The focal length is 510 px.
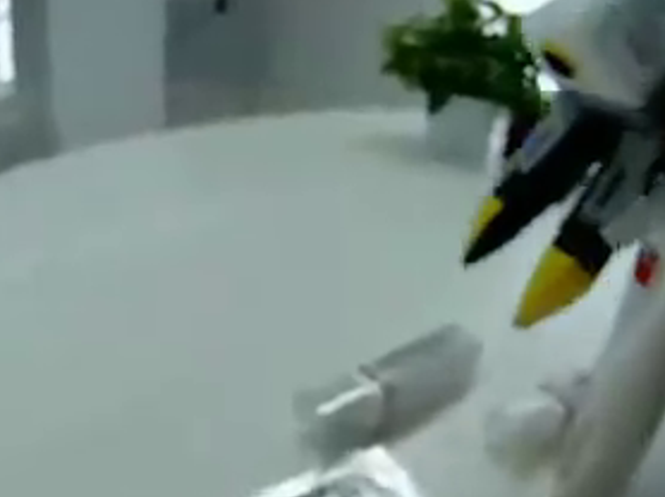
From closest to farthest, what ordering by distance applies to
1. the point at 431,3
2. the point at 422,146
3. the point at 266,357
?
the point at 266,357
the point at 422,146
the point at 431,3

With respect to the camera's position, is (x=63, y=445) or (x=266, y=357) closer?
(x=63, y=445)

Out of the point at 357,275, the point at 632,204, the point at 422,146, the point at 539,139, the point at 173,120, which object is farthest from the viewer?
the point at 173,120

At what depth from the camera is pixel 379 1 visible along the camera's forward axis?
7.784ft

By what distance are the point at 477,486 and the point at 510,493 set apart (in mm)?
18

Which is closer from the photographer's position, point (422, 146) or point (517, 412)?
point (517, 412)

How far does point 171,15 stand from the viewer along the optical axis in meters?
3.036

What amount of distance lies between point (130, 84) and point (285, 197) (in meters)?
2.338

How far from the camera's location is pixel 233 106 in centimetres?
302.0

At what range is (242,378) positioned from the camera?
0.953 ft

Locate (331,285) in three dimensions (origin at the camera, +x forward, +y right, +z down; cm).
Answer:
(41.2, -0.1, 3.0)

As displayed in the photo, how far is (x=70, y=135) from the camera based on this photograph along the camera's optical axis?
234.4 centimetres

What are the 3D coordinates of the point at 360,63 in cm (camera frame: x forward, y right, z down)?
(253.6, 15.5, -97.7)

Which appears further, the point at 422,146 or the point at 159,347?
the point at 422,146

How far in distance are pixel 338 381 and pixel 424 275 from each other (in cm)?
20.9

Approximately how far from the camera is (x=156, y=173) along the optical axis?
0.746 metres

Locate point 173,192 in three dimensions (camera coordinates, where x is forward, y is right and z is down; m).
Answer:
(0.643, -0.203, -0.080)

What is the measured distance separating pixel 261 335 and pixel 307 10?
263.9 centimetres

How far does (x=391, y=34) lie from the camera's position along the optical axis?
3.279 ft

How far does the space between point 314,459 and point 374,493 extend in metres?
0.036

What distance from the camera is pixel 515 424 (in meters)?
0.260

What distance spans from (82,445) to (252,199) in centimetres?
42.6

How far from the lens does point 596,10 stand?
0.639 feet
